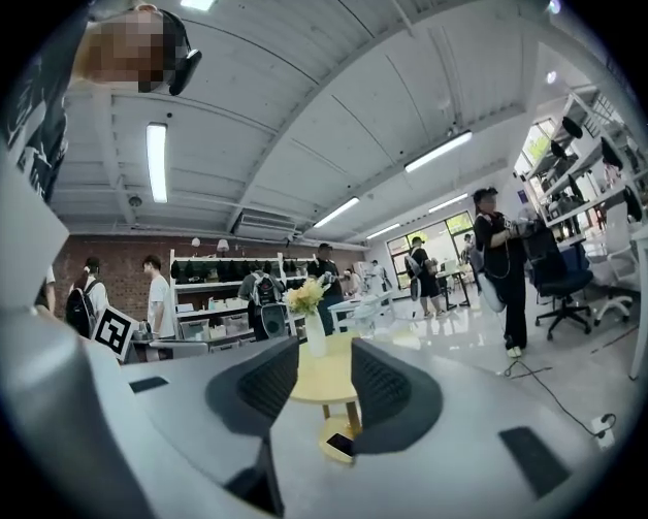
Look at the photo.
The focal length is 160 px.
Query: How far would I have to move to get from the surface at (x=313, y=249) to the surface at (x=250, y=192) in a straight line? (Unit: feet)
Result: 9.2
Query: What is the depth value of the surface at (x=269, y=233)? (Unit: feet)
Result: 11.5
Query: From the camera, how far is the surface at (x=233, y=222)? (Unit: feet)
Result: 9.5
Query: what's the real distance the surface at (x=247, y=303) to the surface at (x=246, y=149)
(Unit: feet)
Result: 8.0
Query: Is the surface at (x=250, y=192) more distant from the camera than 4.8 ft?
Result: yes
